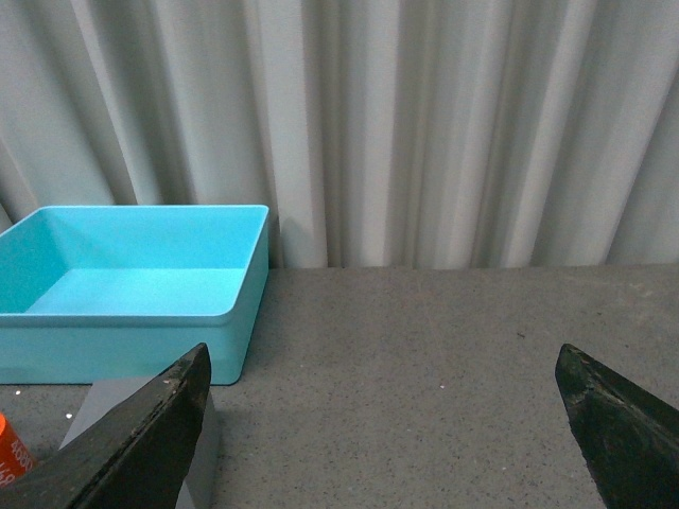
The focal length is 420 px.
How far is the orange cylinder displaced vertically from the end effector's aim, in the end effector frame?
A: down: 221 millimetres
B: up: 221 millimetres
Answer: A
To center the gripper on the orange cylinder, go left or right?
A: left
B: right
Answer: A
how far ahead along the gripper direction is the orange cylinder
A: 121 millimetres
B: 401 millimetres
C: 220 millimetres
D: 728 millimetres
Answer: A
